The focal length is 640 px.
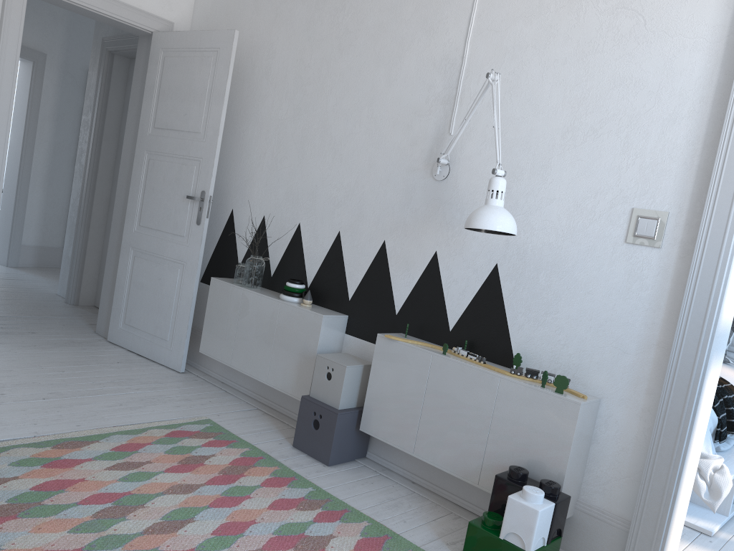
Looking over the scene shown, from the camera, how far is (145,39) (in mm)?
4234

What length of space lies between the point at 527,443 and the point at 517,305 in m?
0.56

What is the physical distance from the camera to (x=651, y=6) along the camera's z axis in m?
2.31

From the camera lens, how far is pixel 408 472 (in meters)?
2.88

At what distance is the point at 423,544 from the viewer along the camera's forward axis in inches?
90.6

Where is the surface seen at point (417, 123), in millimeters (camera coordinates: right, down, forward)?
(239, -744, 3002)

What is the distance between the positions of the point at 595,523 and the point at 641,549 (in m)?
0.18

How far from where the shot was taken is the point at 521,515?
2081 mm

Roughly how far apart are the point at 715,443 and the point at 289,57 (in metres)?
3.10

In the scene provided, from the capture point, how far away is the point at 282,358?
3.28 meters

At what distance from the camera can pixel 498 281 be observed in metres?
2.67

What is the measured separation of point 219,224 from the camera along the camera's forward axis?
401 cm

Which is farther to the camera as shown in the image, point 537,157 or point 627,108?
point 537,157

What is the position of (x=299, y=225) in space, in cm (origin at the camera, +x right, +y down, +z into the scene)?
(-37, -30, 351)

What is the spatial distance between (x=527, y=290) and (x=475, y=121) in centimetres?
79

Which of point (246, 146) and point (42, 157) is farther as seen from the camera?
point (42, 157)

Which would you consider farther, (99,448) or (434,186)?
(434,186)

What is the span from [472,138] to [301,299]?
1216mm

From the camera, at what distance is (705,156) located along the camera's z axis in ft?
7.10

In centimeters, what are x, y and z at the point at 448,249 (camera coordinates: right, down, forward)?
(36, -14, 285)

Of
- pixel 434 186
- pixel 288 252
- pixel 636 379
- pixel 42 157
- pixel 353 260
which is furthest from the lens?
pixel 42 157

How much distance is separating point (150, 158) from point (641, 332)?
3153mm

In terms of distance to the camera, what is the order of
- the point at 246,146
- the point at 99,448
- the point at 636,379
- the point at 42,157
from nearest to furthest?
the point at 636,379
the point at 99,448
the point at 246,146
the point at 42,157
